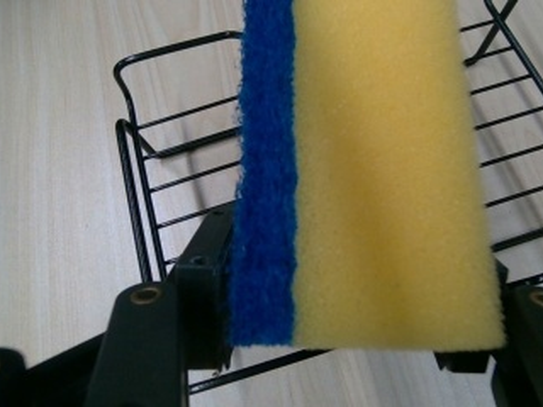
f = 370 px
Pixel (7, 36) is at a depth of 10 in.
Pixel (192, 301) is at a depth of 3 in.
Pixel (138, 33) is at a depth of 10 in.
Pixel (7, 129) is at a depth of 9 in.
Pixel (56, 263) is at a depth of 8 in.
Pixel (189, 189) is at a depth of 8 in.
